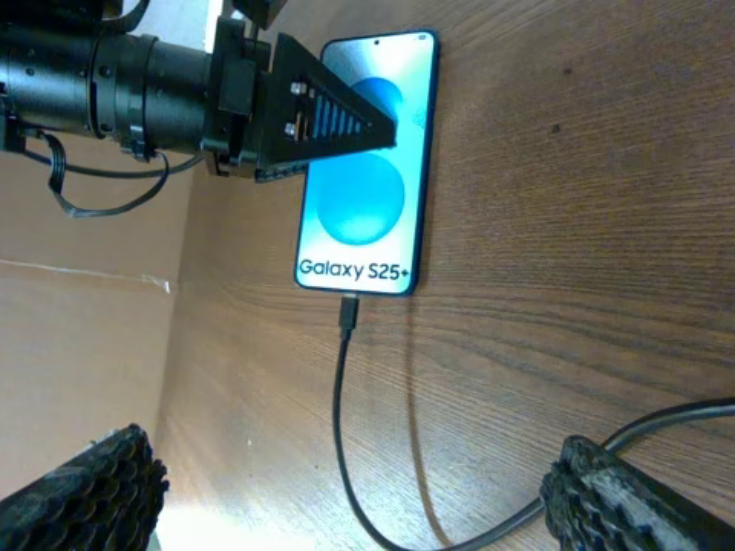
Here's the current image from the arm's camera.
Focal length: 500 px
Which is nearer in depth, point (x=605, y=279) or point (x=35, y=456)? Point (x=605, y=279)
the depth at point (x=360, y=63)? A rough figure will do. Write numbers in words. Twelve inches
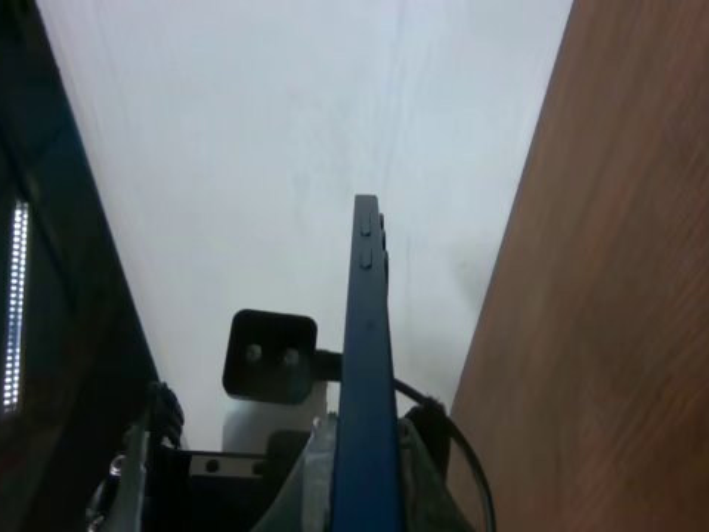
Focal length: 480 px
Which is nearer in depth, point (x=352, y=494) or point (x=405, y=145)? Point (x=352, y=494)
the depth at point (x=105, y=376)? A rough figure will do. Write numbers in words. Forty-eight inches
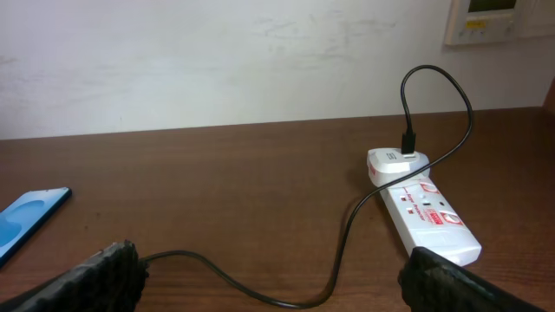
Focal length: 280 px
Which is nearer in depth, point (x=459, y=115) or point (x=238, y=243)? Point (x=238, y=243)
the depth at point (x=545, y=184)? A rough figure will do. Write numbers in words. Fifteen inches
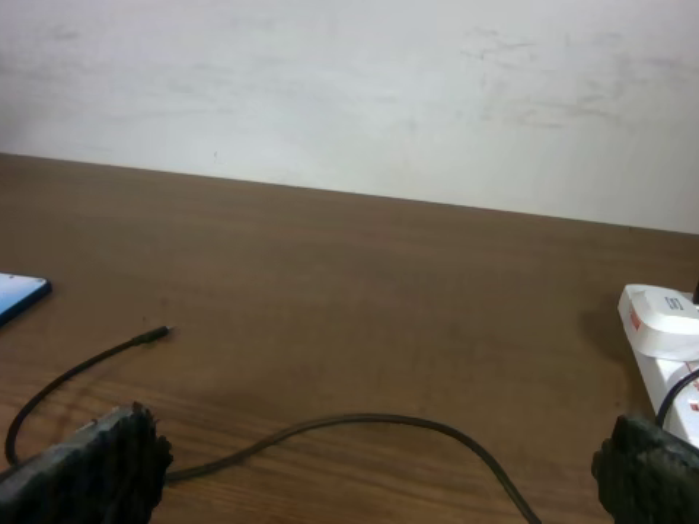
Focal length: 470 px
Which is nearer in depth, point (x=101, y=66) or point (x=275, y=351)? Point (x=275, y=351)
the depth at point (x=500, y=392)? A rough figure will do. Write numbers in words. Thirteen inches
